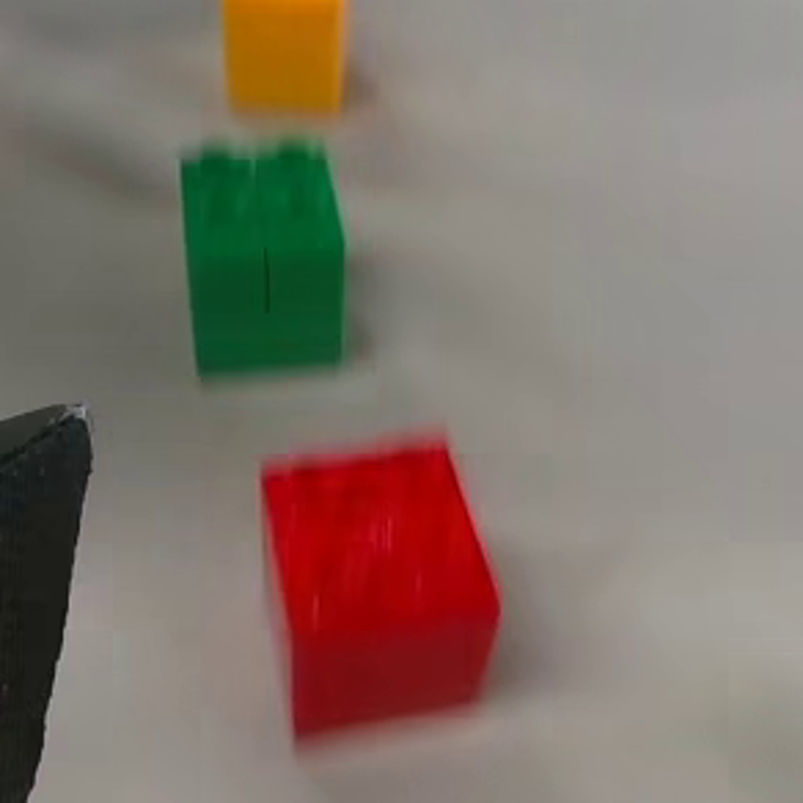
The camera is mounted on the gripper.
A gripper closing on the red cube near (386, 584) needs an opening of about 29 mm.
